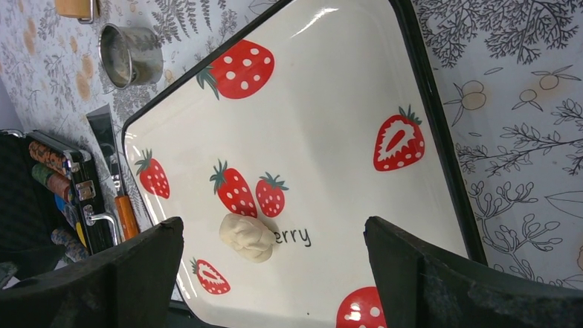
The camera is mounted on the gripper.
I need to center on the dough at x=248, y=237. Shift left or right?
left
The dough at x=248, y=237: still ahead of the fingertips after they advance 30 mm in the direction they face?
Yes.
